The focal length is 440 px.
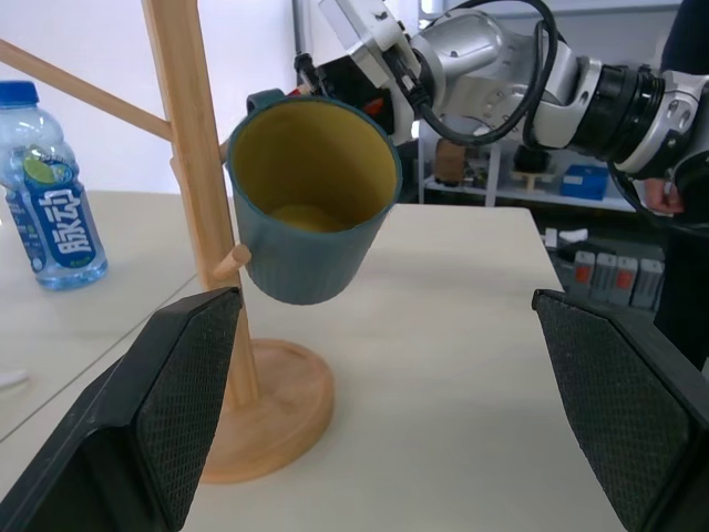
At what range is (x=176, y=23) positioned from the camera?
0.620 ft

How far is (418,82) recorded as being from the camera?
26.6cm

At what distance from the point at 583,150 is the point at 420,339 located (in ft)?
0.618

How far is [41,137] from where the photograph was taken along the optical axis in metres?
0.424

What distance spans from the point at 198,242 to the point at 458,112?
20.1cm

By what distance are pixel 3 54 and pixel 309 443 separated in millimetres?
248

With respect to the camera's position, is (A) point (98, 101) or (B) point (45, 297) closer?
(A) point (98, 101)

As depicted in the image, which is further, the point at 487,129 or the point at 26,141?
the point at 26,141

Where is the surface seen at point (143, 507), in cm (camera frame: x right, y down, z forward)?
(-3.0, 3.4, 6.1)

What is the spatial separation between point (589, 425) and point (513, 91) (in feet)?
0.874

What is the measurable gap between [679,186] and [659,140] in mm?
37

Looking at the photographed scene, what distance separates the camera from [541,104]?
28.6 cm

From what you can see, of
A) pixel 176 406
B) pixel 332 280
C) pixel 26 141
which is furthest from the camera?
pixel 26 141

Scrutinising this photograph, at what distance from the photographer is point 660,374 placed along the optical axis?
0.062 m

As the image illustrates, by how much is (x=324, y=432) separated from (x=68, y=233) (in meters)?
0.351

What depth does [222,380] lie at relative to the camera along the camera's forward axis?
88mm

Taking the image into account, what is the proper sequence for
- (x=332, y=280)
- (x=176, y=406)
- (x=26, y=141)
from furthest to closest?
1. (x=26, y=141)
2. (x=332, y=280)
3. (x=176, y=406)

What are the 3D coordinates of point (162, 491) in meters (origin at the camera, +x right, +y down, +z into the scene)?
(-0.028, 0.033, 0.063)

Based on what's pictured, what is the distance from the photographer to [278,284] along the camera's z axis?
9.56 inches

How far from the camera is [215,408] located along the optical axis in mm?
83

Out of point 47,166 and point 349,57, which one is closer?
point 349,57

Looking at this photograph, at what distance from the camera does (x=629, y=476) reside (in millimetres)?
66

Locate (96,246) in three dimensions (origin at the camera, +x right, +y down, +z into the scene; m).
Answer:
(-0.279, -0.023, 0.467)
